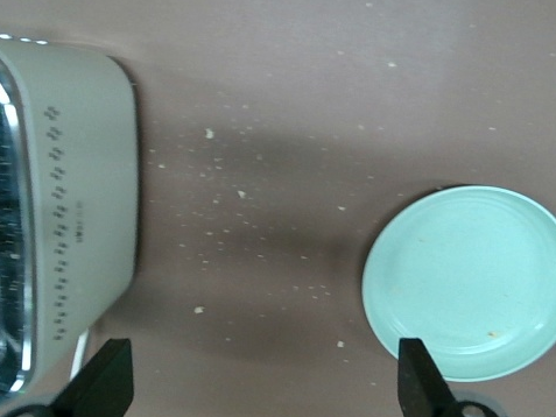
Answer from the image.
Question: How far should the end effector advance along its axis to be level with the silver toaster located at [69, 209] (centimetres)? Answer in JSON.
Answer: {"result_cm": 15.2}

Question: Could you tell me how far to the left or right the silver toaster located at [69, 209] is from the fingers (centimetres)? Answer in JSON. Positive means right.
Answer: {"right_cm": -14.7}

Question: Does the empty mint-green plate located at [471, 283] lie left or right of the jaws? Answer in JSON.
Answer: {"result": "right"}

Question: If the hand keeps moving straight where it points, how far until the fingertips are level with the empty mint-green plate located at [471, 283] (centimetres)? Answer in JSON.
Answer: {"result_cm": 27.5}

